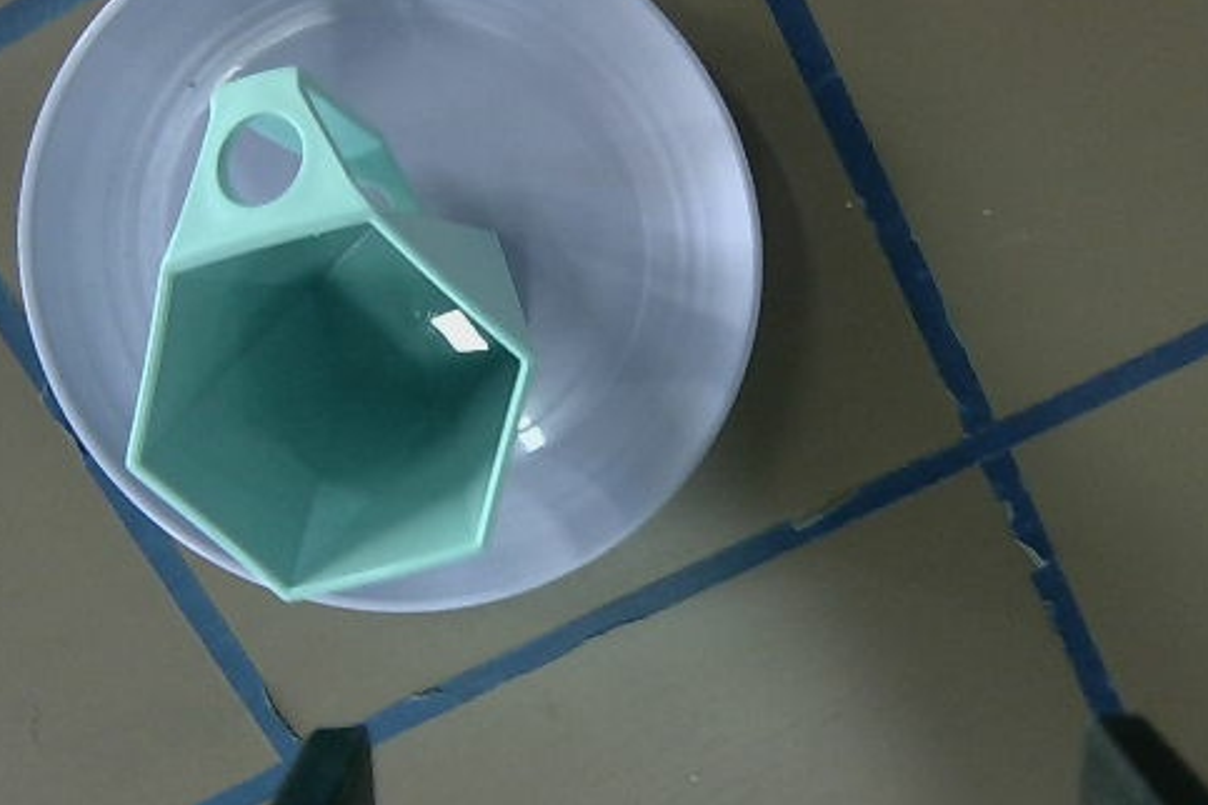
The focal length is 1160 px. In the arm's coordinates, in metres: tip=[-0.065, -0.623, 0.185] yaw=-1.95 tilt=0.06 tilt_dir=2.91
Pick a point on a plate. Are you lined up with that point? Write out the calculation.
Plate: pixel (541, 103)
Going straight down, the gripper lands at: (671, 426)
Gap right in the picture ≈ -0.034 m
Gap up in the picture ≈ 0.092 m
Picture right, in the arm's axes = (cos(yaw), sin(yaw)) = (cos(-1.95), sin(-1.95)) = (-0.370, -0.929)
Picture up, in the arm's axes = (-sin(yaw), cos(yaw)) = (0.929, -0.370)
Move = gap right × picture right + gap up × picture up = -0.034 × (-0.370, -0.929) + 0.092 × (0.929, -0.370) = (0.098, -0.002) m
New position = tip + move = (-0.065, -0.623) + (0.098, -0.002) = (0.033, -0.625) m
Length of the move = √(0.098² + (-0.002)²) = 0.098 m
Lined up (within 0.02 m)? 0.098 ≥ 0.02, so no
